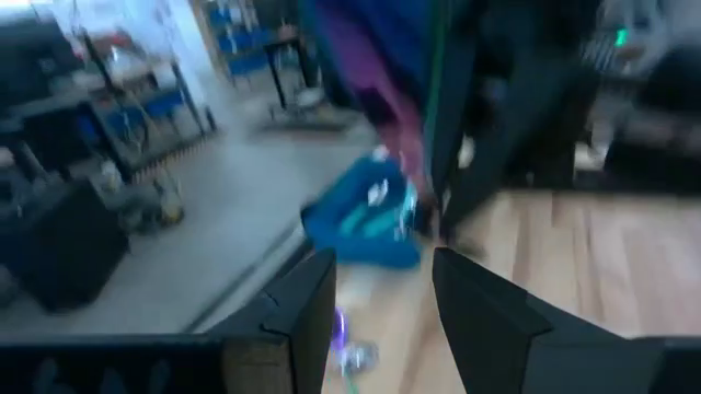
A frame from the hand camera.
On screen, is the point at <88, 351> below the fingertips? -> Yes.
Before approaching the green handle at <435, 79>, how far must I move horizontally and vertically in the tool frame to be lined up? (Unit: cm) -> It's 2.4 centimeters to the right and 5.2 centimeters up.
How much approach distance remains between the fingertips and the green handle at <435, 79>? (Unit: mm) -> About 59 millimeters.
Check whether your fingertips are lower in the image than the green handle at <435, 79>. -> Yes.
